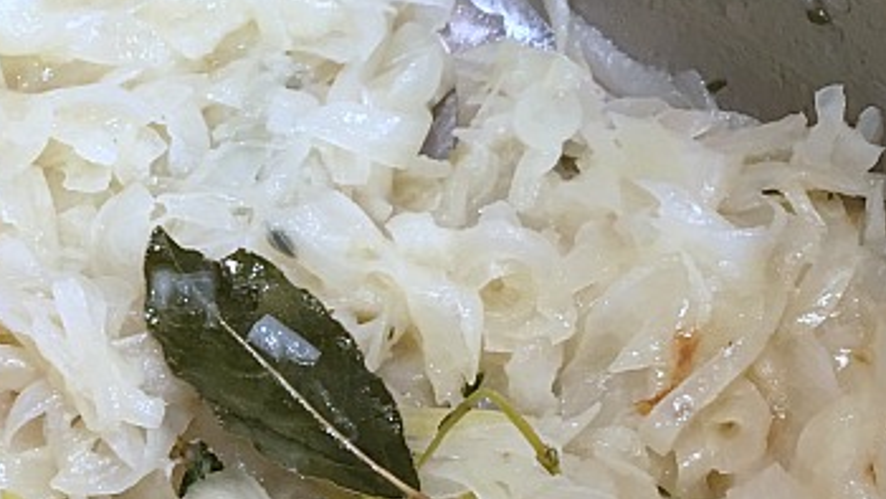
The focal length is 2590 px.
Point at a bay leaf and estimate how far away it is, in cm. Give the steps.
Pixel: (277, 368)
Opposite edges: (148, 249), (418, 497)
Span in pixels = √((418 - 148)² + (497 - 249)²) = 367 px
True span ≈ 5.2 cm
Distance = focal length · true span / span in pixels = 2590 · 5.2 / 367 = 36.7 cm
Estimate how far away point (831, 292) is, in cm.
38.0
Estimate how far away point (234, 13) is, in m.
0.406
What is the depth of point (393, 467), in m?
0.359
